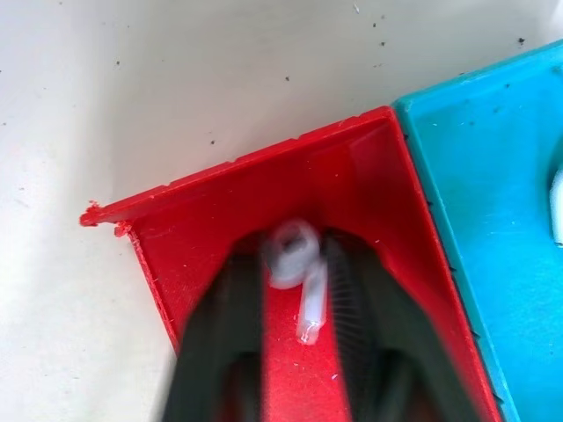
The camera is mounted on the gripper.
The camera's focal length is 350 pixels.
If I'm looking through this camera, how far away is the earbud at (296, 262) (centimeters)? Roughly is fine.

9

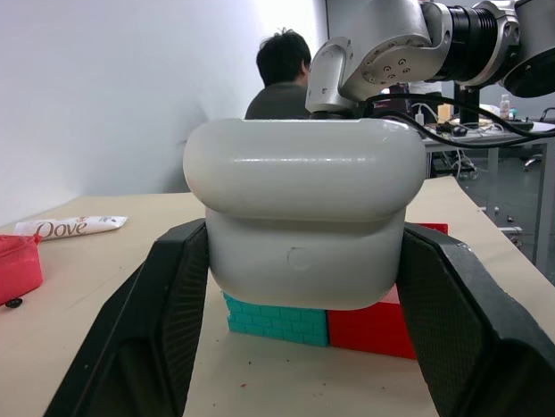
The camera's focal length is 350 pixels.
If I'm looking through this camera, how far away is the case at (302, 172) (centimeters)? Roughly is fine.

7

